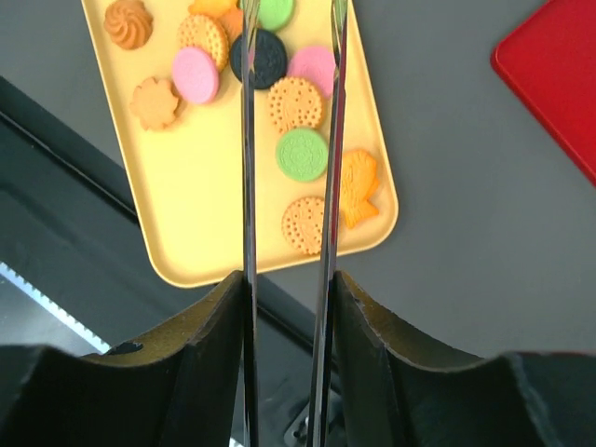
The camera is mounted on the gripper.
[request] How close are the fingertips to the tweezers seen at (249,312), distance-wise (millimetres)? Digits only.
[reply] 25
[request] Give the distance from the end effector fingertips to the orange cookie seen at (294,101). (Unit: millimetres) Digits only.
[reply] 188
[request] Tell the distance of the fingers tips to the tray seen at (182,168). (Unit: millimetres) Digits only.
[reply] 215
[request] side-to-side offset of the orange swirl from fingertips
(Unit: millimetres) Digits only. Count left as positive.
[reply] 139
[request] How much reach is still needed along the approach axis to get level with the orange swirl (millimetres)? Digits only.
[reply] 250
